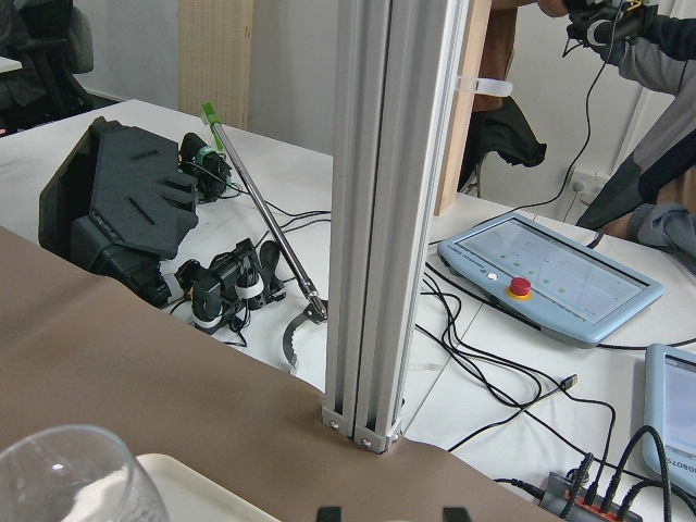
Prompt: delta depth the surface at (599,148) vs the surface at (555,235), in inches? Reply in plain English.
Response: It's 47.5 inches farther away.

Prompt: delta depth the surface at (680,147) vs the surface at (202,310), in inches? Reply in plain English.
Response: It's 17.1 inches farther away.

Prompt: delta depth the surface at (174,357) vs the surface at (355,423), in inches? Reply in plain English.
Response: It's 3.2 inches farther away.

